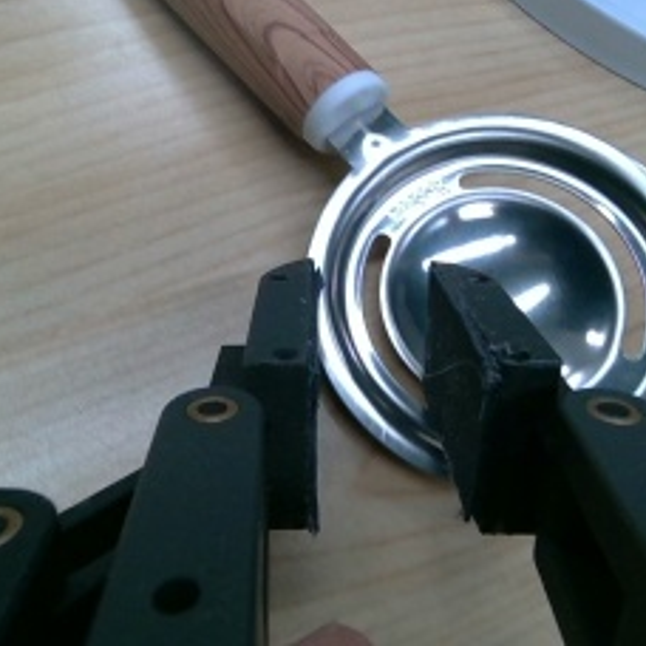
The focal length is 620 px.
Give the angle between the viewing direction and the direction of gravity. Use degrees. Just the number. 29
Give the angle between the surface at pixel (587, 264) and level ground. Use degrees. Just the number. 16
